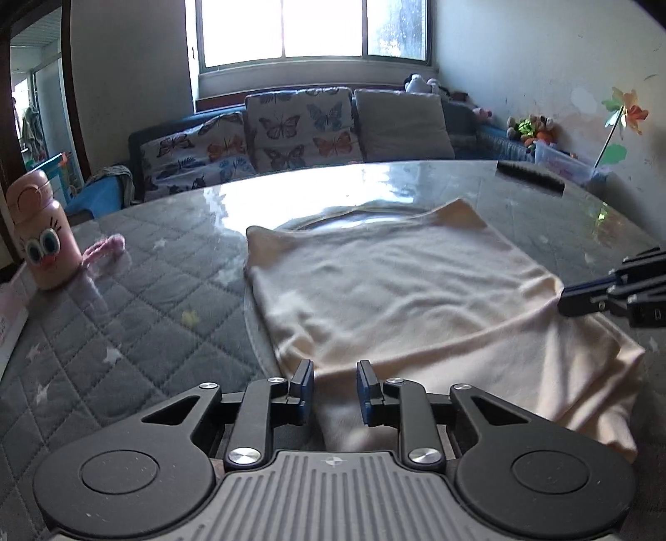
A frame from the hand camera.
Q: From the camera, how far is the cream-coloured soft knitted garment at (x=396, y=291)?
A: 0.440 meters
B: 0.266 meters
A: B
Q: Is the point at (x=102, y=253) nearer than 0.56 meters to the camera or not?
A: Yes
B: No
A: A
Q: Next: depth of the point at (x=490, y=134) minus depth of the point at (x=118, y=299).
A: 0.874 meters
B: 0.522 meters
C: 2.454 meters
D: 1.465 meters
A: D
